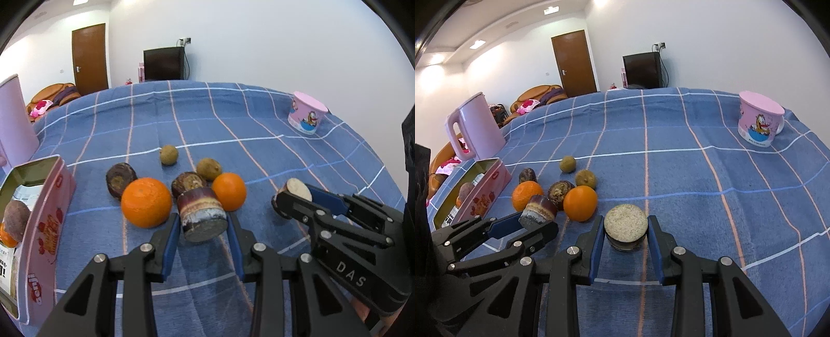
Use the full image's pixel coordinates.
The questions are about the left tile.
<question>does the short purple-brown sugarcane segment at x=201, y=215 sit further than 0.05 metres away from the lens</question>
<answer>yes</answer>
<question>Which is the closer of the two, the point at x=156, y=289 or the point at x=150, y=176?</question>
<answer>point at x=156, y=289</answer>
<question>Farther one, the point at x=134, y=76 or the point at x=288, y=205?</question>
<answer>point at x=134, y=76</answer>
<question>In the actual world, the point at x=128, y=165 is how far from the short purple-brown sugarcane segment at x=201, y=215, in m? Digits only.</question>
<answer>0.103</answer>
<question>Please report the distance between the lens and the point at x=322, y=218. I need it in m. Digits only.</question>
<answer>0.078</answer>
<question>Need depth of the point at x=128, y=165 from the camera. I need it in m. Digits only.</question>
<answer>0.157</answer>
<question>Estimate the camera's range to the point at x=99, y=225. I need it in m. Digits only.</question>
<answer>0.132</answer>
